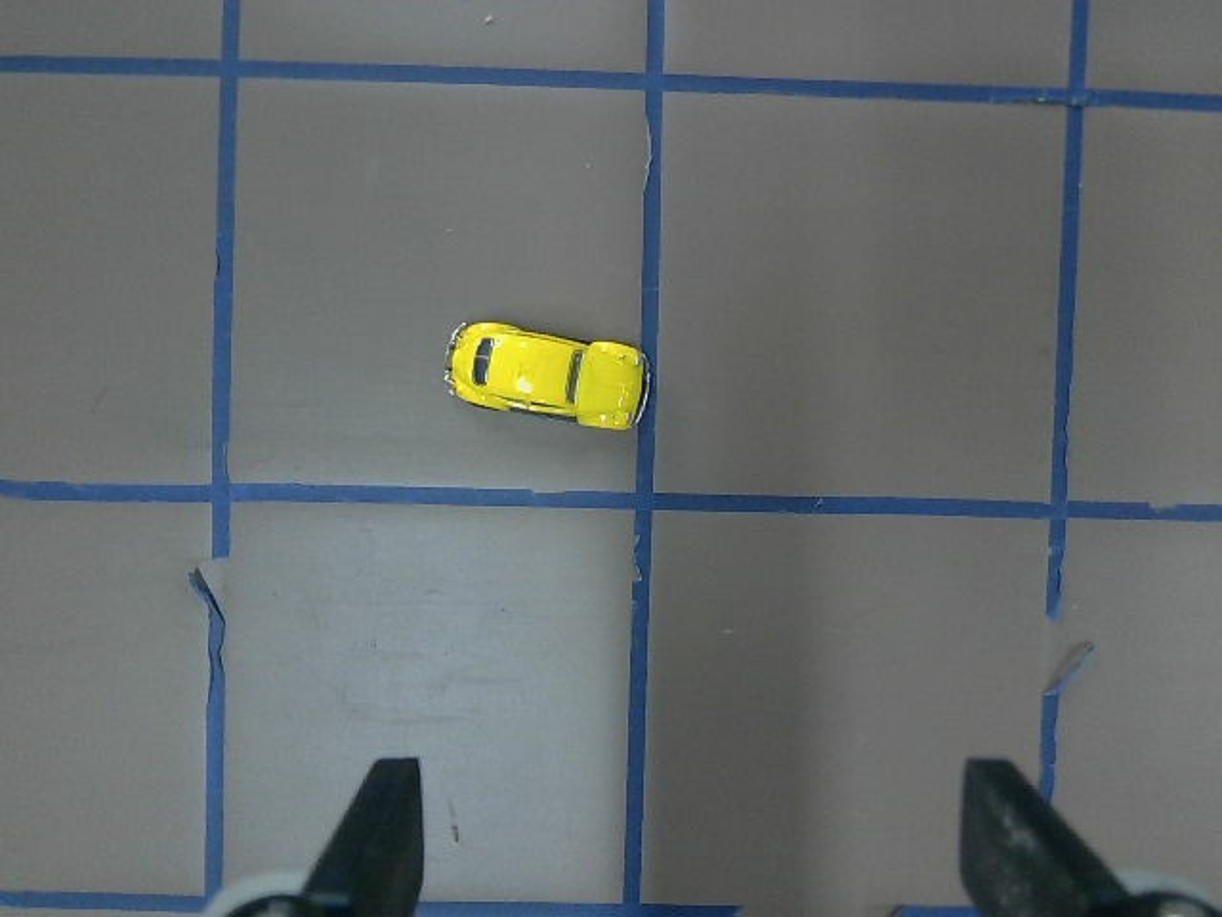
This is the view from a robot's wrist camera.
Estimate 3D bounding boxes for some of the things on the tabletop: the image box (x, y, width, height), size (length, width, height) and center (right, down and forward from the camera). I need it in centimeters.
1. yellow toy car: [445, 323, 204, 107]; [11.1, 4.5, 3.0]; [-3.6, -4.6, 49.0] cm

